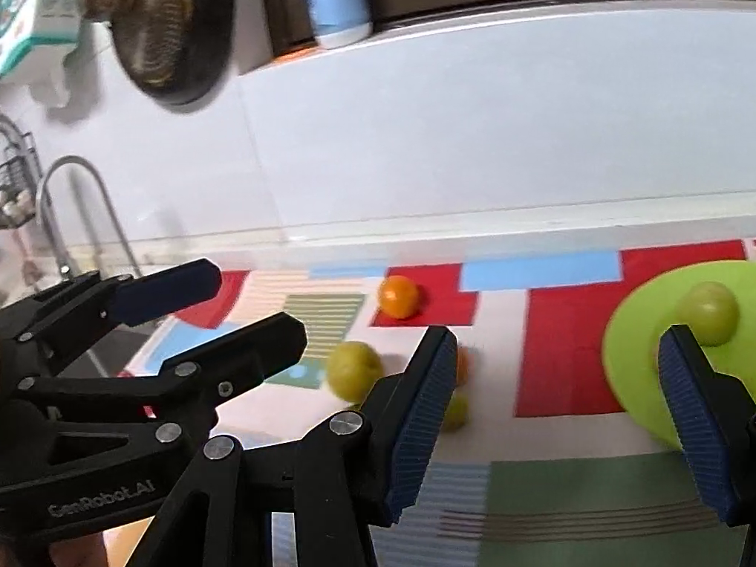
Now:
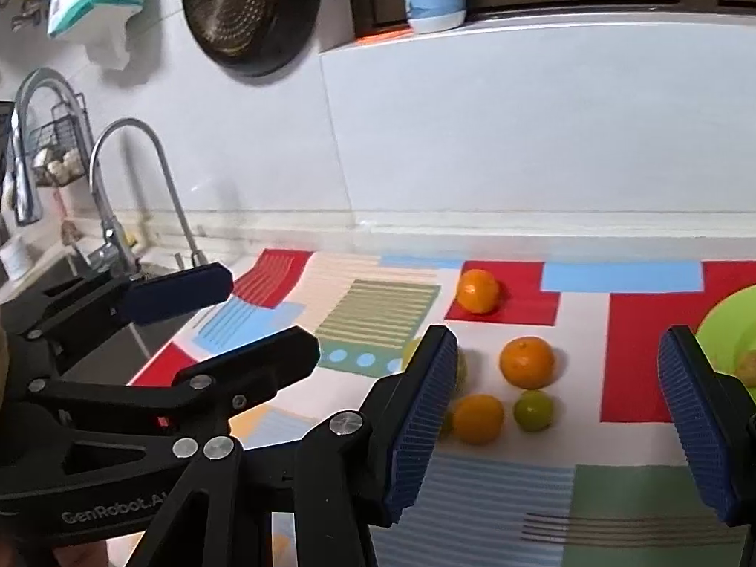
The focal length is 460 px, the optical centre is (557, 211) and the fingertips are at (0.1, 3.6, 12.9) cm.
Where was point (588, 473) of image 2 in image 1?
[506, 469]
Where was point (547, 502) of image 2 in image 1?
[464, 499]
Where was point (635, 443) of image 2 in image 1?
[551, 437]
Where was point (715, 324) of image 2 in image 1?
[629, 313]
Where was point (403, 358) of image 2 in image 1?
[327, 366]
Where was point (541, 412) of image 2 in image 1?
[455, 410]
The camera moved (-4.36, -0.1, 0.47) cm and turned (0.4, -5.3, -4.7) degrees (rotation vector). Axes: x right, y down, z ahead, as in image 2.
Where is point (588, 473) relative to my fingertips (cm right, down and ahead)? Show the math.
In image 1: (506, 469)
Lens distortion: too large to triangulate
Depth ≈ 25.9 cm
Right of the camera ≈ 2.0 cm
Down from the camera ≈ 16.7 cm
From the fingertips = (right, down, depth) − fingertips = (2.0, 16.7, 25.9) − (0.1, 3.6, 12.9) = (1.9, 13.1, 13.0) cm
Between the fingers? no
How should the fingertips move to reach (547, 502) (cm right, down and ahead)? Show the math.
In image 1: (464, 499)
Lens distortion: too large to triangulate
Depth ≈ 23.9 cm
Right of the camera ≈ -0.6 cm
Down from the camera ≈ 17.7 cm
From the fingertips = (right, down, depth) − fingertips = (-0.6, 17.7, 23.9) − (0.1, 3.6, 12.9) = (-0.7, 14.1, 11.0) cm
Between the fingers? no
